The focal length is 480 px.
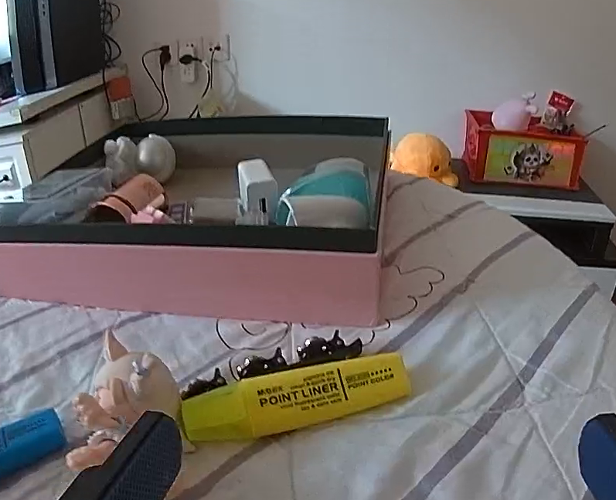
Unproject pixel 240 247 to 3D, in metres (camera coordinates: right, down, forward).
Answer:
(-0.035, -0.001, 0.249)

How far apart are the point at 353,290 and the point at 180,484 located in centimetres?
13.1

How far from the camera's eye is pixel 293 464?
0.595 feet

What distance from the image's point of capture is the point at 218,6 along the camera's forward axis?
4.249ft

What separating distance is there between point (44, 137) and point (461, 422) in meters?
1.22

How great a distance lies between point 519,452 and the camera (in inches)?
6.75

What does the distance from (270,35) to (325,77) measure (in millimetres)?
211

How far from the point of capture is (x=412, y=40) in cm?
127.1

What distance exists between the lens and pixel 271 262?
0.25 meters

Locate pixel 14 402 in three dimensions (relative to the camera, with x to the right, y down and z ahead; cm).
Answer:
(-16.2, 7.7, 21.2)

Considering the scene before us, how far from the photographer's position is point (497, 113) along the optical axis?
1.22m

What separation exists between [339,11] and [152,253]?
1.23 m

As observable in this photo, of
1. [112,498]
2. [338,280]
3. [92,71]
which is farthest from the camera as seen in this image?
[92,71]

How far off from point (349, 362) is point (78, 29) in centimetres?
139.3

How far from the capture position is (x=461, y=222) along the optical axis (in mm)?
356

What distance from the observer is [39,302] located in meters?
0.29

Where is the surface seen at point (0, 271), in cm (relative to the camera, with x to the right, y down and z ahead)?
(-22.4, 1.1, 29.3)

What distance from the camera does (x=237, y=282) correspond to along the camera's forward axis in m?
0.26

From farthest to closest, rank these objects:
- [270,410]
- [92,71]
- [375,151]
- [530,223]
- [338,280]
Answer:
1. [92,71]
2. [530,223]
3. [375,151]
4. [338,280]
5. [270,410]

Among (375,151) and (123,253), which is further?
(375,151)

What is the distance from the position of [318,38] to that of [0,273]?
4.004ft

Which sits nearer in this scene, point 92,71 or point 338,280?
point 338,280

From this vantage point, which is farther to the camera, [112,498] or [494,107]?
[494,107]
